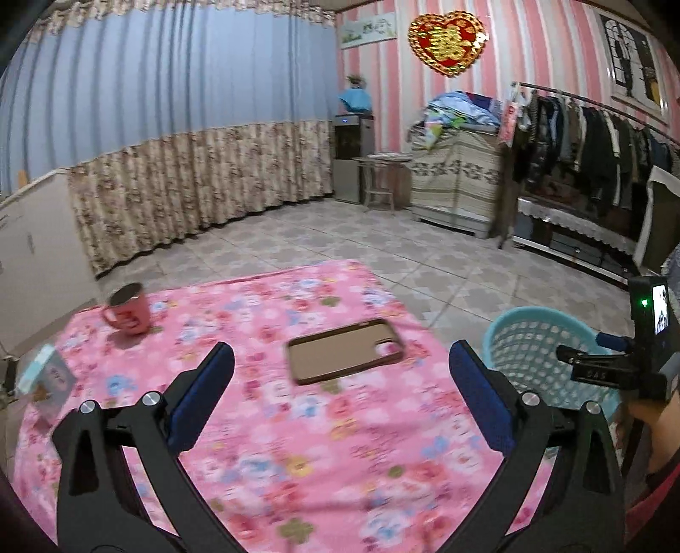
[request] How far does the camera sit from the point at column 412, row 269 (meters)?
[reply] 1.53 metres.
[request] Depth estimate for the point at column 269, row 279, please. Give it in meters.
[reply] It's 0.50 metres away.
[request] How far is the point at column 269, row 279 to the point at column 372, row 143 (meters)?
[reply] ~2.69 metres
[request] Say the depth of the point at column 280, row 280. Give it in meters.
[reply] Roughly 0.49 metres from the viewpoint.
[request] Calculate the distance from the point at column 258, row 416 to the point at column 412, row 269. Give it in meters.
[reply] About 1.39 metres, straight-line.
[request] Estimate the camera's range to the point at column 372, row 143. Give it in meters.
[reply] 2.71 metres or so.
